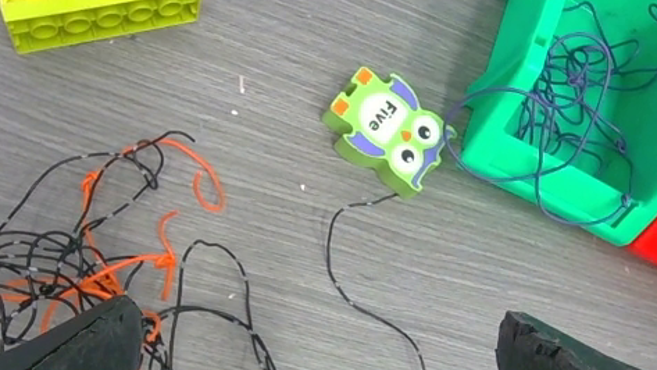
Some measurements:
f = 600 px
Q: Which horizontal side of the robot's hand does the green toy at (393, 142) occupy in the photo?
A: right
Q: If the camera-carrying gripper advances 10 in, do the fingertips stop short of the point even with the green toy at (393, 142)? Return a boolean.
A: false
